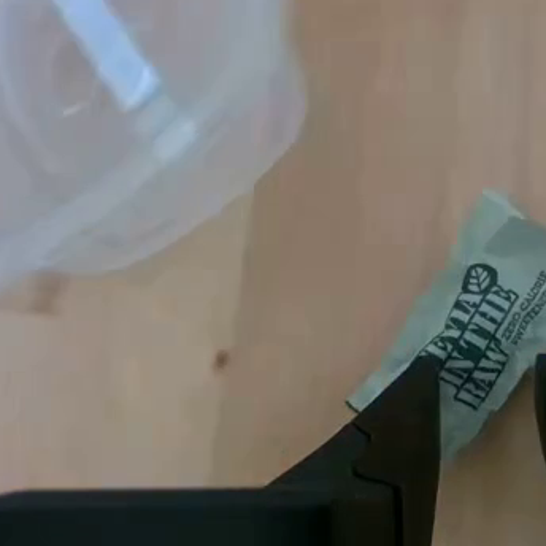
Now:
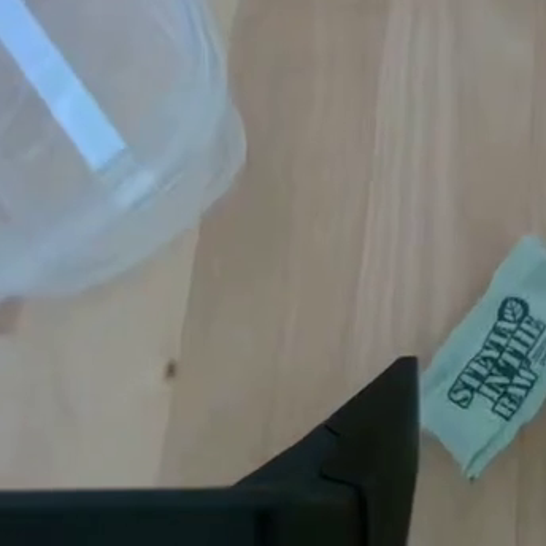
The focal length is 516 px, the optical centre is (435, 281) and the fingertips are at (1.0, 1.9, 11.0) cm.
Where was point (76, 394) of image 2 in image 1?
[123, 384]
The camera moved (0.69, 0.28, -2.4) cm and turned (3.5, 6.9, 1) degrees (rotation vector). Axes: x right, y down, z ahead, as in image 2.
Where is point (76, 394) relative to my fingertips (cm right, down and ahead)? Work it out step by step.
Match in image 1: (123, 384)
Lens distortion: small
With the camera's turn undone = (123, 384) rotated by (-3.5, -6.9, -1) degrees = (28, 434)
Shift in x = 28 - 76 = -48 px
Pixels from centre = 28 - 435 = -407 px
Depth = (focal length · move right - pixels from centre · move ahead) / shift = (516 · 0.69 - (-407) · (-2.4)) / (-48) = (356.04 - 976.8) / (-48) = -620.76 / (-48) = 12.9 cm
Right of the camera = (x - centre x) · depth / focal length = (76 - 435) · 12.9 / 516 = -9.0 cm
Down from the camera = (y - centre y) · depth / focal length = (394 - 281) · 12.9 / 516 = 2.8 cm
From the fingertips = (right, down, depth) - fingertips = (-9.0, 2.8, 12.9) - (1.0, 1.9, 11.0) = (-10.0, 0.9, 1.9) cm
Between the fingers? no
